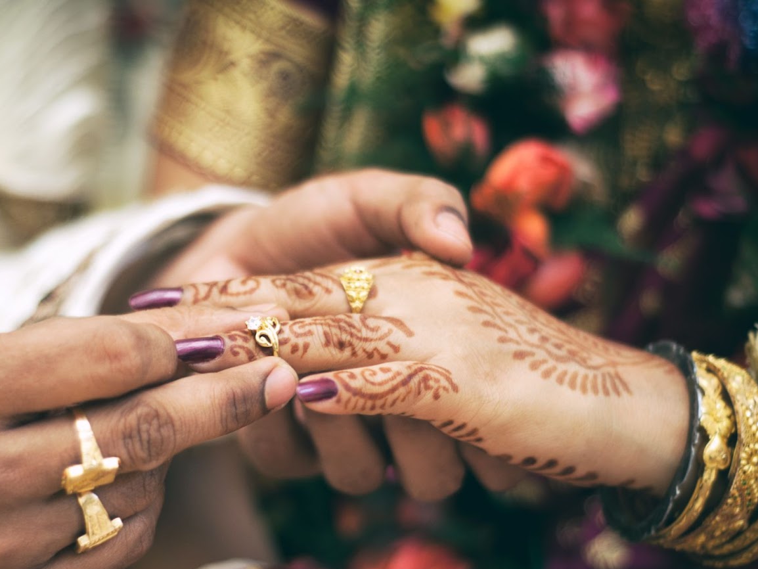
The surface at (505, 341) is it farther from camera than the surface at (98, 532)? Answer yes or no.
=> yes
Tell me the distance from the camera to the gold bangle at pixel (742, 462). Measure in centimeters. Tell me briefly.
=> Around 26.8 cm.
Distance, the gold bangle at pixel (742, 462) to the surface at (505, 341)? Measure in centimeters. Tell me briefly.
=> It's about 8.7 cm.
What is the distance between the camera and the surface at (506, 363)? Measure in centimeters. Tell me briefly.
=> The depth is 27.8 cm.
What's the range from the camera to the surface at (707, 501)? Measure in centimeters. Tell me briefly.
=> It's roughly 27.6 cm from the lens.
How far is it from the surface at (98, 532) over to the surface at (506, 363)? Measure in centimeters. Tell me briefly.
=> approx 14.8 cm
